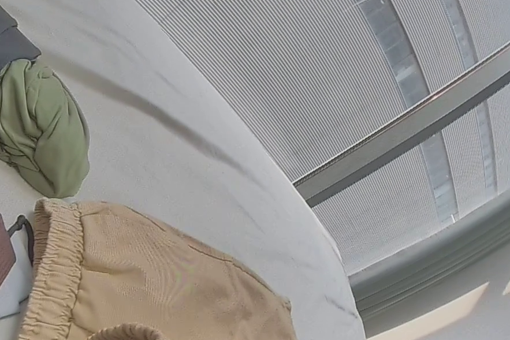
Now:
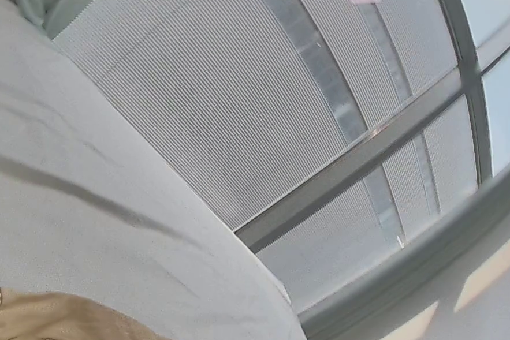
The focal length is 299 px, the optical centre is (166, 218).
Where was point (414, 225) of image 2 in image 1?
[469, 201]
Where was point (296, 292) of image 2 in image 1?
[345, 254]
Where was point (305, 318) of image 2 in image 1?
[354, 281]
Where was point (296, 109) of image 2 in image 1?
[358, 63]
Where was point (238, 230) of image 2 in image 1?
[295, 183]
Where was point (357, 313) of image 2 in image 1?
[402, 283]
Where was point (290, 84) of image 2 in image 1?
[354, 37]
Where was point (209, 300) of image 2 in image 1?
[271, 240]
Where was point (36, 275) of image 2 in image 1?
[122, 181]
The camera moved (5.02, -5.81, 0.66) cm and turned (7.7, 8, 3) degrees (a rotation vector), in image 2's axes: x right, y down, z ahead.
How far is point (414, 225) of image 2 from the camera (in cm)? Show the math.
Same point in image 1: (469, 201)
Lens distortion: too large to triangulate
Estimated depth ≈ 154.1 cm
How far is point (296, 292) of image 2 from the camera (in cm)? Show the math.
Same point in image 1: (345, 254)
Lens distortion: too large to triangulate
Estimated depth ≈ 173.0 cm
